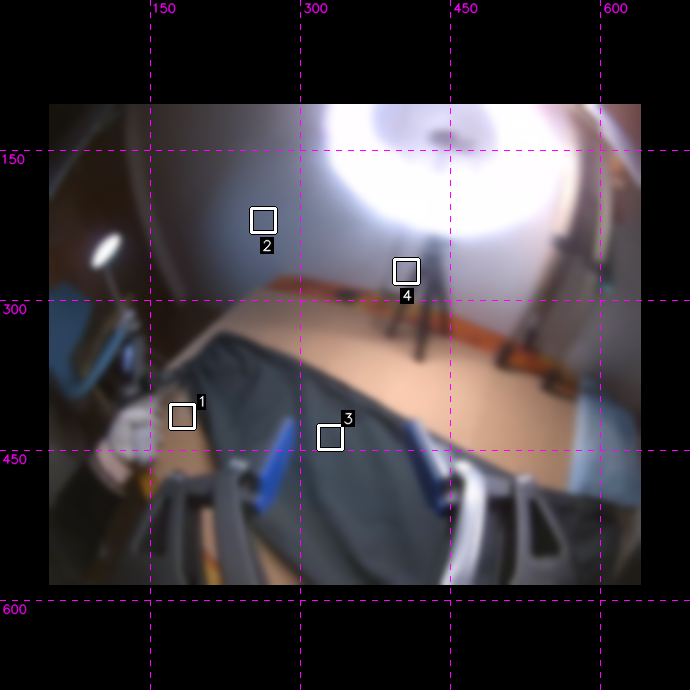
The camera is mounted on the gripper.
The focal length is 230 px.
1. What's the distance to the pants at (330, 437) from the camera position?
around 29.5 cm
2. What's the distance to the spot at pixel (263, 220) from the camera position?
around 55.3 cm
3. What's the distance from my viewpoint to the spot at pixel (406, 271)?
around 44.7 cm
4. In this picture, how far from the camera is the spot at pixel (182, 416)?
around 32.9 cm
